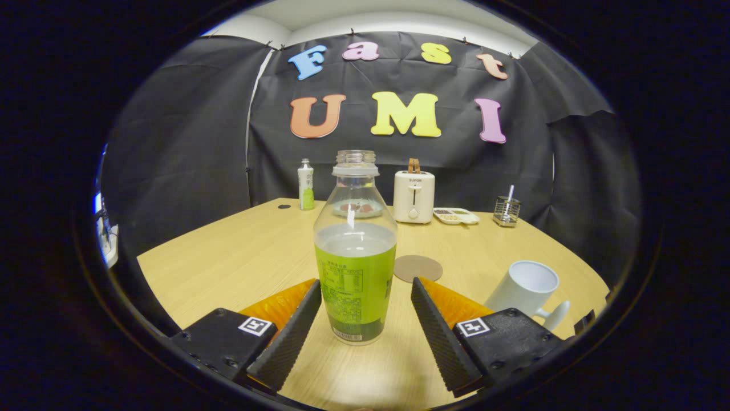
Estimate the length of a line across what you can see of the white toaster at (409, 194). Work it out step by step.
Actual size ≈ 11.9 cm
Edge pixels: (393, 194), (433, 196)
Size in pixels = √((433 − 393)² + (196 − 194)²) = 40 px
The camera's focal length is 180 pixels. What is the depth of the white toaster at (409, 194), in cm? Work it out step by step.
Depth = focal length × actual size ÷ size in pixels = 180 × 11.9 ÷ 40 = 53.5 cm
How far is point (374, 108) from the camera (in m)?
0.786
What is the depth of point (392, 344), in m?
0.140
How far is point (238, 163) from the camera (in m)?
0.768
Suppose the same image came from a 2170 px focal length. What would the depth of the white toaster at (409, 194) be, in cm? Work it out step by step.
Depth = focal length × actual size ÷ size in pixels = 2170 × 11.9 ÷ 40 = 645.6 cm
